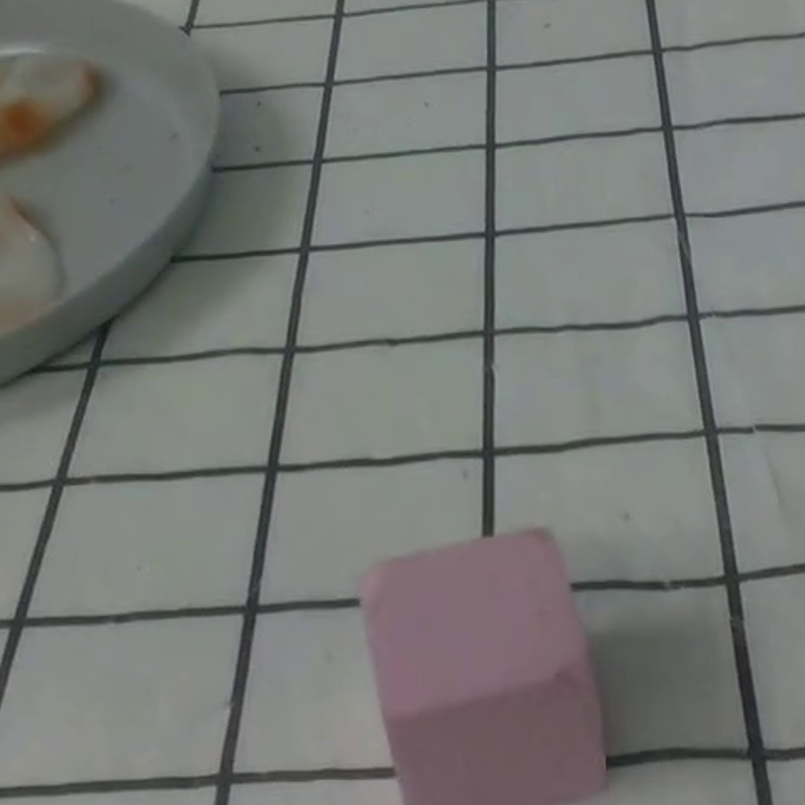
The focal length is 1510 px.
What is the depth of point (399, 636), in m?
0.250
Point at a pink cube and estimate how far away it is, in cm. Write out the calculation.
Pixel: (484, 680)
Opposite edges: (379, 702), (590, 656)
Span in the image = sqrt((590 - 379)^2 + (702 - 656)^2) = 216 px
True span: about 3.4 cm
Depth = focal length * true span / span in the image = 1510 * 3.4 / 216 = 23.8 cm
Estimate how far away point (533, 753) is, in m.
0.251
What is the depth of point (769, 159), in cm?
38.9
